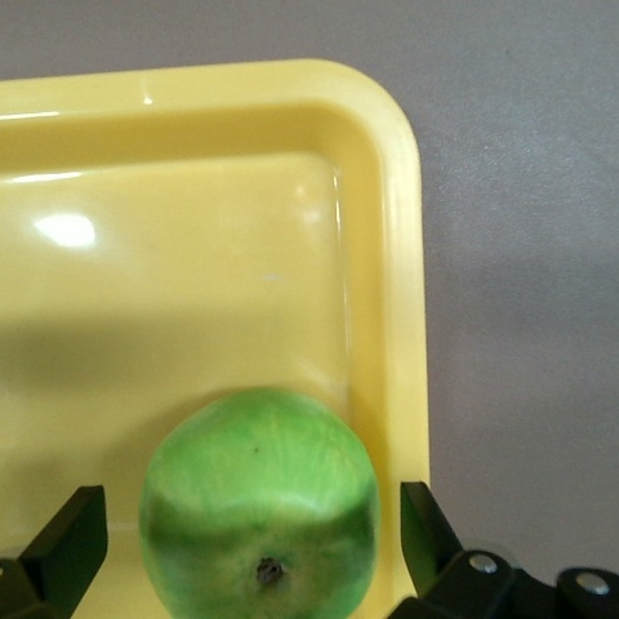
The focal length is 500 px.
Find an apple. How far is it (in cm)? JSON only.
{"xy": [259, 497], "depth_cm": 13.4}
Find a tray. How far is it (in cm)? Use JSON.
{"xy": [112, 250], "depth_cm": 19.4}
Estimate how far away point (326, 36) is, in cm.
18.7
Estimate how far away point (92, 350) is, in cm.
19.9
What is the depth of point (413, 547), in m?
0.13
